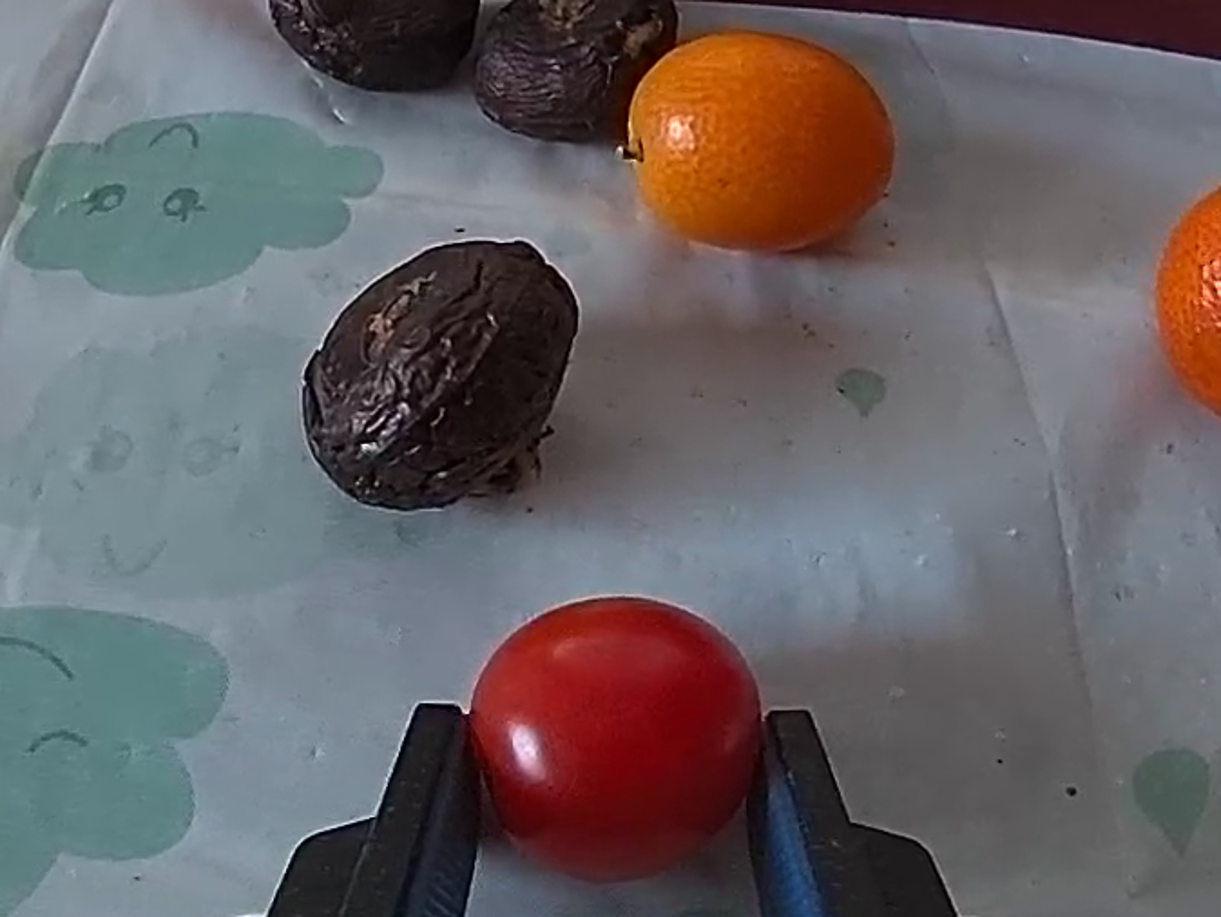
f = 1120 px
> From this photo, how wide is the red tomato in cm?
About 2.9 cm.
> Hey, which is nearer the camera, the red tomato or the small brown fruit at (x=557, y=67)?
That would be the red tomato.
